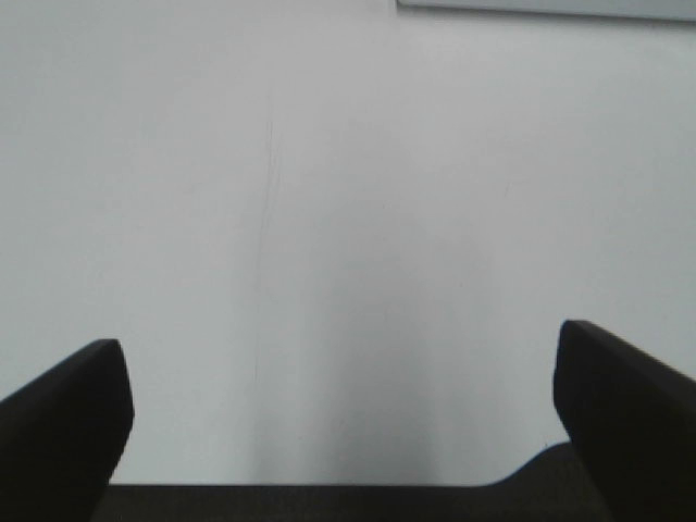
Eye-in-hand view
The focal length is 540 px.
The z-distance from the camera to point (x=569, y=54) is 44 cm.
Between point (x=662, y=48) and point (x=531, y=255), the one that lies farther from the camera is point (x=662, y=48).
Point (x=276, y=495) lies at roughly 31 cm from the camera.
distance from point (x=531, y=255) to point (x=457, y=143) is roughly 10 cm
